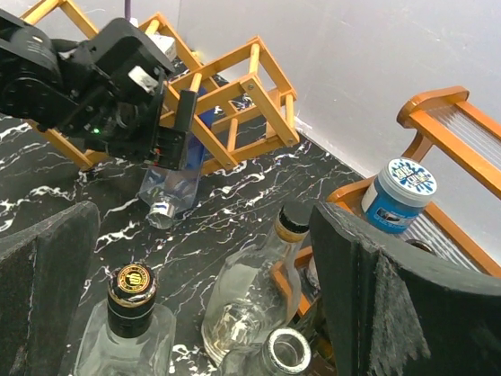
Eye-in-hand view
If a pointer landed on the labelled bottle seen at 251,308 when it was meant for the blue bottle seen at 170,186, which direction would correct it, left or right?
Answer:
Left.
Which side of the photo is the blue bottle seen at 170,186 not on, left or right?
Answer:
Right.
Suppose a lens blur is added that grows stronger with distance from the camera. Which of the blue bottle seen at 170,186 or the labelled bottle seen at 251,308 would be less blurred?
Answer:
The labelled bottle.
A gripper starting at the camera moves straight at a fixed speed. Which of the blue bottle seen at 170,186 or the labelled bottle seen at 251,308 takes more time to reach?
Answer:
The blue bottle.
